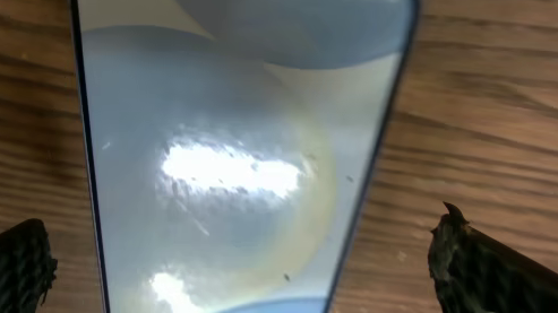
I want to point straight at the phone at 241,49. In my camera view, up or down?

Up

Distance of the phone at 241,49 from the lens?

9.0 cm

From the jaws, how far left or right is the phone at 241,49?

Right 0.4 cm

